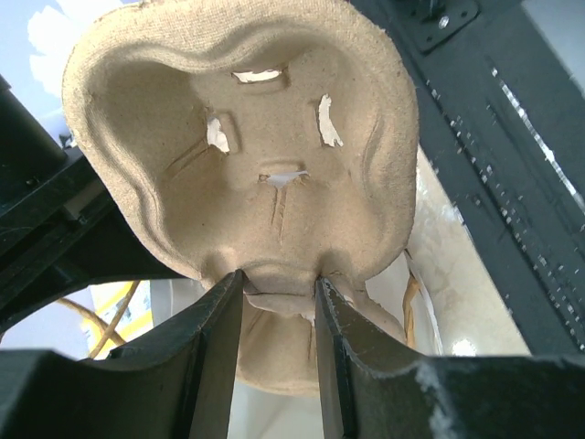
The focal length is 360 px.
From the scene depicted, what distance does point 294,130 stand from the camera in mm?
149

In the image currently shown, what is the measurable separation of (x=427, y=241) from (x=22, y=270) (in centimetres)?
37.5

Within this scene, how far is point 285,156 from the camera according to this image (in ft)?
0.520

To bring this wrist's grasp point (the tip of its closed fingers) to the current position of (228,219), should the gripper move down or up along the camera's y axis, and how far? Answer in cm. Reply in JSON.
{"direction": "up", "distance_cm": 2.6}

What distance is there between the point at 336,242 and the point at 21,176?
0.411 feet

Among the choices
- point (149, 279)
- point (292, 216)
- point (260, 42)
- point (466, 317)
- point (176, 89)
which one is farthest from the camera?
point (466, 317)

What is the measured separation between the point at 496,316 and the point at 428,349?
8.3 cm

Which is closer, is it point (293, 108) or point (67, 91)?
point (67, 91)

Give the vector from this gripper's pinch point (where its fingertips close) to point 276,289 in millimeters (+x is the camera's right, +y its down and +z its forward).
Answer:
(-1, 4, 2)

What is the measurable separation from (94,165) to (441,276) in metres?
0.373

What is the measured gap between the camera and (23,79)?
0.435m

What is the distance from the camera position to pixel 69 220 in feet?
0.485

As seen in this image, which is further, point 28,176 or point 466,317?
point 466,317

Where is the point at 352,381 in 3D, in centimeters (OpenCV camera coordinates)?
(0.9, 2.8, 6.2)

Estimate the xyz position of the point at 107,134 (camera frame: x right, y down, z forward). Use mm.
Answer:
(-64, -29, 117)

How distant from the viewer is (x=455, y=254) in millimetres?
395

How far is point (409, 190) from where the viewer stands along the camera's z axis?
0.385 ft

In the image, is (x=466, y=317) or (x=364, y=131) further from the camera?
(x=466, y=317)

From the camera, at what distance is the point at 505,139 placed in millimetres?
371

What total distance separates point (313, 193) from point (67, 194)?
101 mm

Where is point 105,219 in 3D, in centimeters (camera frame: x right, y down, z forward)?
(-9.5, -0.2, 17.4)

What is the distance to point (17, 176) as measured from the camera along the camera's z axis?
0.134 meters

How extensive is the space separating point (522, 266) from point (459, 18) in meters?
0.277

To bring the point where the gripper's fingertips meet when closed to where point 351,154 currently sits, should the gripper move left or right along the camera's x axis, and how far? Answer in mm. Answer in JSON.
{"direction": "right", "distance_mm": 27}

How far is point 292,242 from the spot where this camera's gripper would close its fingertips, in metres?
0.017

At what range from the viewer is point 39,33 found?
432 millimetres

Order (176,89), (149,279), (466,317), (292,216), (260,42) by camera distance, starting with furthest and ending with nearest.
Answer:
1. (466,317)
2. (149,279)
3. (292,216)
4. (176,89)
5. (260,42)
